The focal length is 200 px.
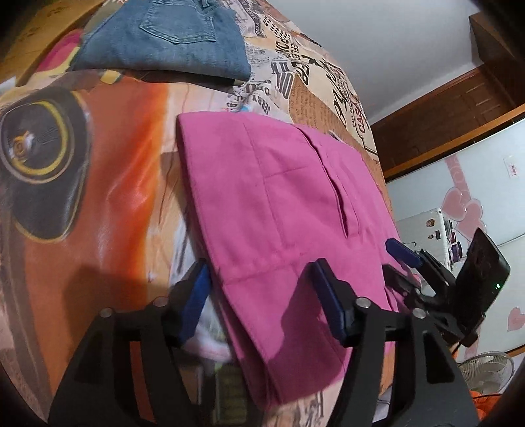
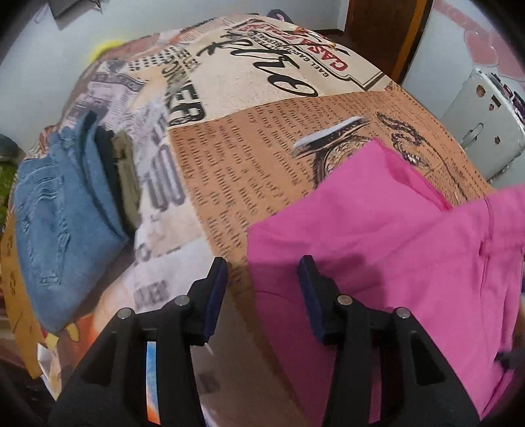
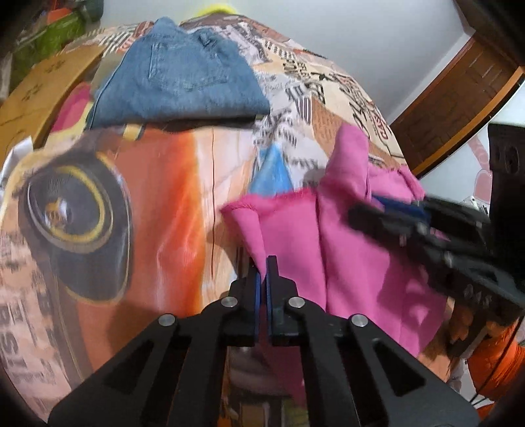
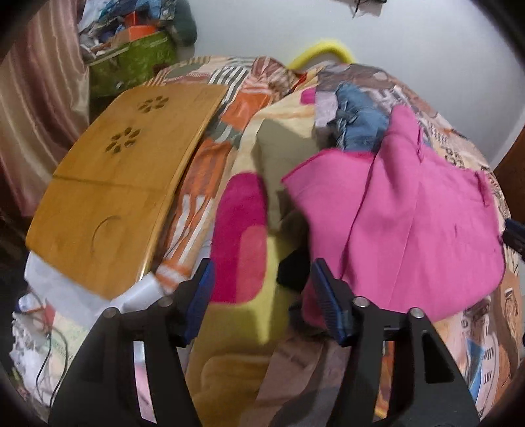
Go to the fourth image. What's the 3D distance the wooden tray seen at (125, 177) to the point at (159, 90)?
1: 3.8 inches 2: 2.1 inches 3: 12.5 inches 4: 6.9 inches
3
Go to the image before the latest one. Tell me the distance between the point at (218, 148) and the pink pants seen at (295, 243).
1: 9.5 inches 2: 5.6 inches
2
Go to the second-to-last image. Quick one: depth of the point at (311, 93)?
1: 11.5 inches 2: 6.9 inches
1
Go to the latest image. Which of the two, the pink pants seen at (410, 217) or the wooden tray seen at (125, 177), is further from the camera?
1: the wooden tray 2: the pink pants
1
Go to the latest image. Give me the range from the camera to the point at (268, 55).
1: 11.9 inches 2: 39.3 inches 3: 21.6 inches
2
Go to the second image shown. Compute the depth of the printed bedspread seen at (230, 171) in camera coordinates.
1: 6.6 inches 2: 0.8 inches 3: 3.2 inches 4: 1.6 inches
1
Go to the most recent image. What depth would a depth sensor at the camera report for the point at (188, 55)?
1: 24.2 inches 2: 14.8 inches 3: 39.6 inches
3
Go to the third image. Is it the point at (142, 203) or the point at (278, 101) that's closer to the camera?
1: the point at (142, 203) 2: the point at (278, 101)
1
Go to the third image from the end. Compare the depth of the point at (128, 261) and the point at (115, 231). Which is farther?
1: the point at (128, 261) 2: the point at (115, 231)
1
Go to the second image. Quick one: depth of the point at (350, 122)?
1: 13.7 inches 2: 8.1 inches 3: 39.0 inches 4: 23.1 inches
2
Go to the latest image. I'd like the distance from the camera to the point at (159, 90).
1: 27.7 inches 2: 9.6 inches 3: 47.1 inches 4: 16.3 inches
4
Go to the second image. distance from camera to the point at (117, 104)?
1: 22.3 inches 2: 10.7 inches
2
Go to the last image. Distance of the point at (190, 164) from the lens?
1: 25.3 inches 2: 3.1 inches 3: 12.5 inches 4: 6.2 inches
3
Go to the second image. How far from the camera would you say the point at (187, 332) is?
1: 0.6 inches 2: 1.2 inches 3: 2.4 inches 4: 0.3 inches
3
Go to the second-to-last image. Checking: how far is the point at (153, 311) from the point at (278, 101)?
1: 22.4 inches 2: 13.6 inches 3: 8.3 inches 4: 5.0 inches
2
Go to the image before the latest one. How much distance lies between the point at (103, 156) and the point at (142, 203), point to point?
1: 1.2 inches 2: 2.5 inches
2
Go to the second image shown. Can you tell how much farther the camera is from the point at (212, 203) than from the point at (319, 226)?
0.9 inches
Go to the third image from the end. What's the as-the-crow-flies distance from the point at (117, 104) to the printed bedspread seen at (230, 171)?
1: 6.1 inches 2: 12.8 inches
2
